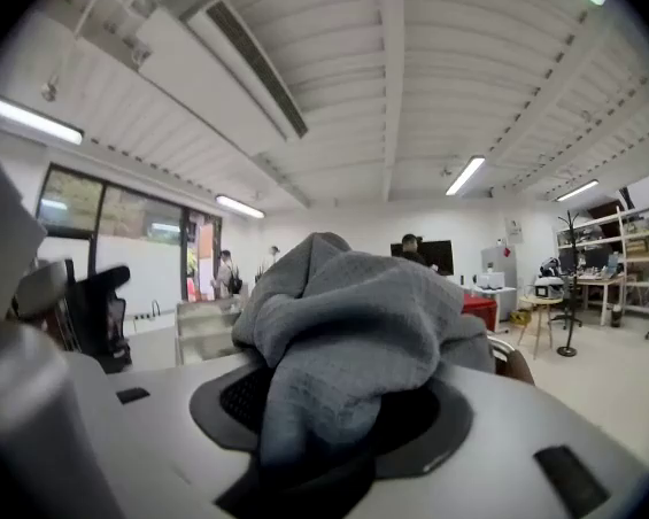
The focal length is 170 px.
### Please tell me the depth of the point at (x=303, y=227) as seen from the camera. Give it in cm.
About 407.5 centimetres.

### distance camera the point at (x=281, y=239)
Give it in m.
I'd say 4.186 metres.

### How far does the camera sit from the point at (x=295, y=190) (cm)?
332.0 centimetres or so.

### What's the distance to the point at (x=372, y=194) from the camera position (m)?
It's roughly 3.841 metres from the lens.

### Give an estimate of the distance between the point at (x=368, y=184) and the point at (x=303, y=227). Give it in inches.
Straight line: 69.4 inches.

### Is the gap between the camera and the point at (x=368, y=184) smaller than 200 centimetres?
no

